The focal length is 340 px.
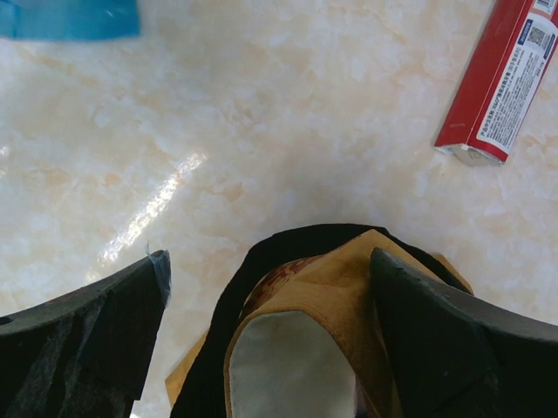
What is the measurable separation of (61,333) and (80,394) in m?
0.018

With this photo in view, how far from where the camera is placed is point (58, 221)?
311 mm

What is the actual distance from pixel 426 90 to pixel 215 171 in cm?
22.3

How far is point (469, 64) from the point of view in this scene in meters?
0.334

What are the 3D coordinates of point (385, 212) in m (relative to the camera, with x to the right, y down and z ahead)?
(0.108, 0.000, 0.344)

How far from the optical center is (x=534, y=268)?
36.8 centimetres

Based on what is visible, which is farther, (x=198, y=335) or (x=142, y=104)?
(x=198, y=335)

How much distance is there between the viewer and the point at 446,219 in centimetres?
35.2

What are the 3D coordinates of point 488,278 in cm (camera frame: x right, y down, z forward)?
(22.5, 7.1, 36.3)

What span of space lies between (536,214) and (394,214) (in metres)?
0.161

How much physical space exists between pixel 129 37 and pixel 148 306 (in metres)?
0.277

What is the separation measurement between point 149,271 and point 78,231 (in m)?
0.237

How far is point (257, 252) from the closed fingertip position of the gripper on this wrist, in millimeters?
186

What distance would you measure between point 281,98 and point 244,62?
4.7cm

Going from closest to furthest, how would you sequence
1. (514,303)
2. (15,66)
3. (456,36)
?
(15,66), (456,36), (514,303)

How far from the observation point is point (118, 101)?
0.307 meters

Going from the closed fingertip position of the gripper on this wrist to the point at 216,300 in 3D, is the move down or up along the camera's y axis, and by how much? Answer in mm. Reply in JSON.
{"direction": "down", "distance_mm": 66}

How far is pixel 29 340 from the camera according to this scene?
62 mm

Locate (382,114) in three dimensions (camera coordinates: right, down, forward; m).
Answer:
(0.101, -0.096, 0.334)

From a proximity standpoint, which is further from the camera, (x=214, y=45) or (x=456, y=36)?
(x=456, y=36)

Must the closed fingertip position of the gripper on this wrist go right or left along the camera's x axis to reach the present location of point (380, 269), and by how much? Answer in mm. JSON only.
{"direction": "right", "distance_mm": 44}

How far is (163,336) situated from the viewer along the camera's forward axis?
33.1cm

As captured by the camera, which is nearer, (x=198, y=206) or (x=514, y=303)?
(x=198, y=206)

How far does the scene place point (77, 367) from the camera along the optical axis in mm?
77

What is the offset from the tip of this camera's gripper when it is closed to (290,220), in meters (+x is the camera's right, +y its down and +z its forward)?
(0.015, -0.012, 0.185)

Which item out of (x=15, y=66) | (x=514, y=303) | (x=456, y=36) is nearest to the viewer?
(x=15, y=66)

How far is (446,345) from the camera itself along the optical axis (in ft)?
0.275
